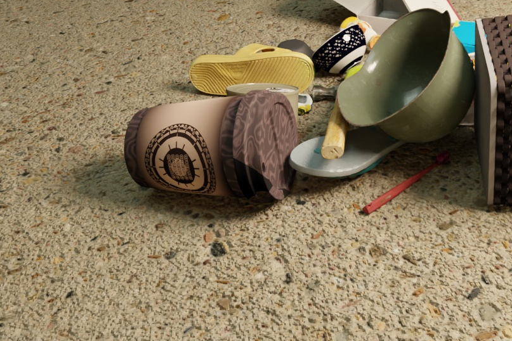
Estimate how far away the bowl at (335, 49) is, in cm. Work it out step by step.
Endpoints: (315, 68), (363, 31)
Physical span ~ 12.5 cm
Span in pixels = sqrt((363 - 315)**2 + (68 - 31)**2) = 61 px
Focal length ~ 580 px
Distance from the camera = focal length * physical span / span in pixels = 580 * 12.5 / 61 = 118.9 cm
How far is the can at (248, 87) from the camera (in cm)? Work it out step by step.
Endpoints: (227, 87), (297, 112)
Physical span ~ 13.3 cm
Span in pixels = sqrt((297 - 227)**2 + (112 - 87)**2) = 74 px
Distance from the camera = focal length * physical span / span in pixels = 580 * 13.3 / 74 = 104.2 cm
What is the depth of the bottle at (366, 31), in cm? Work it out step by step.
Endpoints: (344, 19), (376, 41)
Physical span ~ 8.7 cm
Span in pixels = sqrt((376 - 344)**2 + (41 - 19)**2) = 39 px
Distance from the camera = focal length * physical span / span in pixels = 580 * 8.7 / 39 = 129.4 cm
